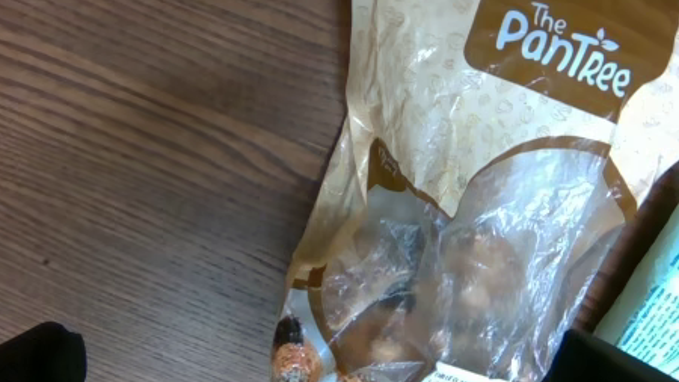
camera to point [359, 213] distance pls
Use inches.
7.8 in

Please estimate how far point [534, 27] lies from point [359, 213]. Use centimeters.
9.1 cm

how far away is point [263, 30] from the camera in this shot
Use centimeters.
19.6 cm

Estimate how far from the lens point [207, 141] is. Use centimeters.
20.8 cm

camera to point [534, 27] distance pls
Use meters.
0.160 m

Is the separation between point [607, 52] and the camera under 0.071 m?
No

